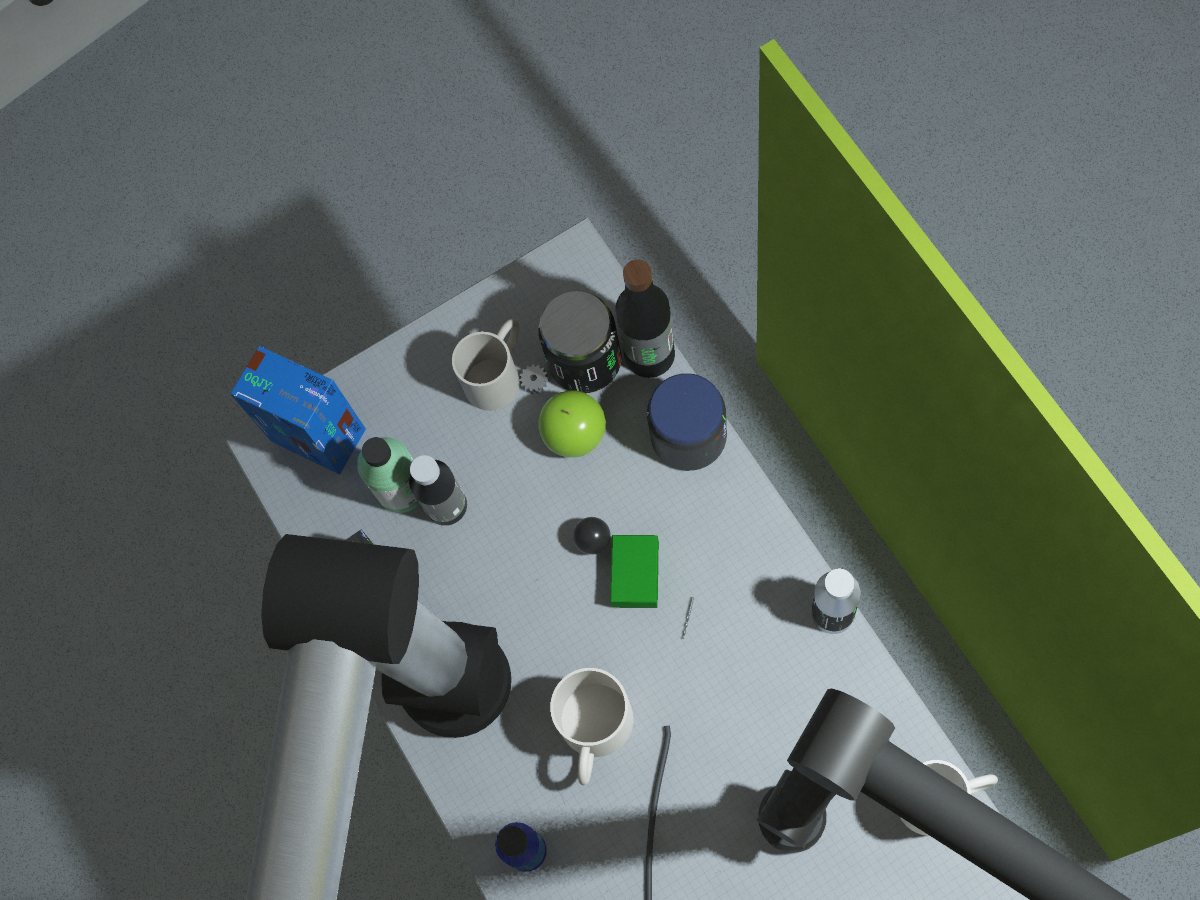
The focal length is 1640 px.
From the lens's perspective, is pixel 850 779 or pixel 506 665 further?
pixel 506 665

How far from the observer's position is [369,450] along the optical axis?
1.779 m

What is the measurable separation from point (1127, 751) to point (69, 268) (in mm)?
2023

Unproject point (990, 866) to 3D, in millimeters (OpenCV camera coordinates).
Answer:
(283, 301, 1185)

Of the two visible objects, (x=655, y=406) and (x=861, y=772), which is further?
(x=655, y=406)

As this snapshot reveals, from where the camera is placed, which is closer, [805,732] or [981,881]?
[805,732]

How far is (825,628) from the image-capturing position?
1.797m

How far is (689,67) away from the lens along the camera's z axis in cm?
304.1

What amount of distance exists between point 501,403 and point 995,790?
3.786ft

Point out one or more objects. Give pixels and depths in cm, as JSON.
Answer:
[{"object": "bottle", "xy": [520, 847], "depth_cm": 165.6}, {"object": "gear", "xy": [537, 382], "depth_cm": 193.0}]

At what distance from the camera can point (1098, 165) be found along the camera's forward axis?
2.906 meters

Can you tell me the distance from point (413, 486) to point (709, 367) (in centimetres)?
113.8

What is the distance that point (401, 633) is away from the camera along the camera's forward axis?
1.329 meters

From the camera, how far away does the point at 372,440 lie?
1.783 m

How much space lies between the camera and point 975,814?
1.173m

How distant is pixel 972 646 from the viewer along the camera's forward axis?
257.5cm

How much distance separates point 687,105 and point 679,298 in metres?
0.387

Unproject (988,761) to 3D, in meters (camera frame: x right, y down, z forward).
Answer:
(0.616, 0.494, 2.596)
